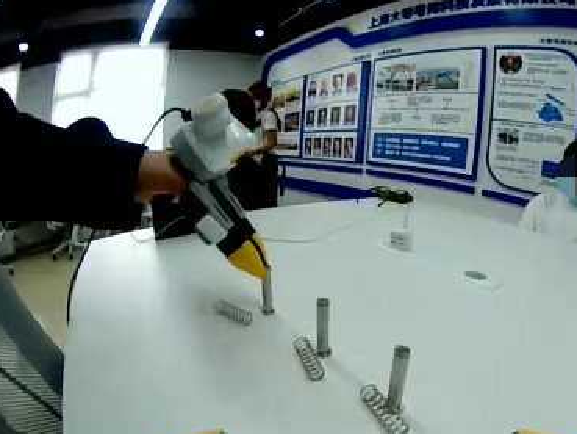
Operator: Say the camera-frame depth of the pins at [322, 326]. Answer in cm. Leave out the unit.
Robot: 28.6
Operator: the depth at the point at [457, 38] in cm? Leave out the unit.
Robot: 206.7
